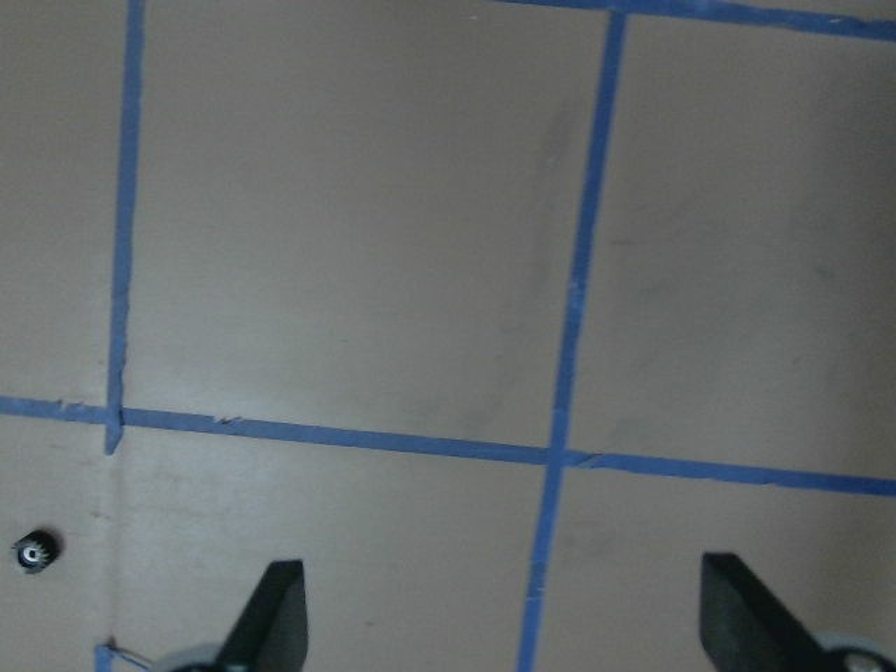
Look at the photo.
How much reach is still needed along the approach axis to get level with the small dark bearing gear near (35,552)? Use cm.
Roughly 19.6 cm ahead of the tips.
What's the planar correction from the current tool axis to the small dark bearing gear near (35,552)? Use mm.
Move 247 mm to the left and 87 mm down.
